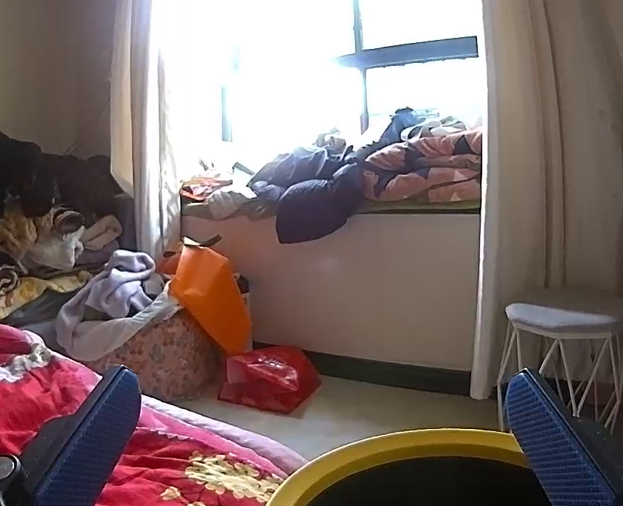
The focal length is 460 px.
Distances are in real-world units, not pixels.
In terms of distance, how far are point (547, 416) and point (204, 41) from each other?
2.656 meters

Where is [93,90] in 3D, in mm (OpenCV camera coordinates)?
(-1370, -1007, 2490)

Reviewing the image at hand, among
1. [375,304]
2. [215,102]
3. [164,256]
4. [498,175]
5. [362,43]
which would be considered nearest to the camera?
[498,175]

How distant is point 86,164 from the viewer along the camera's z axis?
2032mm

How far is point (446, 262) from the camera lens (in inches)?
57.89

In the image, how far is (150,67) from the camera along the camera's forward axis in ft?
6.121

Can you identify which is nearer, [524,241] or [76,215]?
[524,241]

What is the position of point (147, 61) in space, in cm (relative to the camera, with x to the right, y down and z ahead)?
(-76.1, -87.7, 186.6)

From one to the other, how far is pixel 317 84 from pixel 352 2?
0.512m

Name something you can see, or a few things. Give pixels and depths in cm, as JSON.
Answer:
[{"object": "bin", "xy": [287, 490], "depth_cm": 32.4}]

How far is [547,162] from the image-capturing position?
116.4 centimetres

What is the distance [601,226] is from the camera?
43.95 inches

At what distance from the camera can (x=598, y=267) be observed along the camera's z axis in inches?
44.80

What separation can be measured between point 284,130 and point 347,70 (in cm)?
48.4

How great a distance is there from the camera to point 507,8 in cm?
109.2

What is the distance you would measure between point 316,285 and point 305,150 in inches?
21.79

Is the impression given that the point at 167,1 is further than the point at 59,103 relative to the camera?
No

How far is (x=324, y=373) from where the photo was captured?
5.889 feet
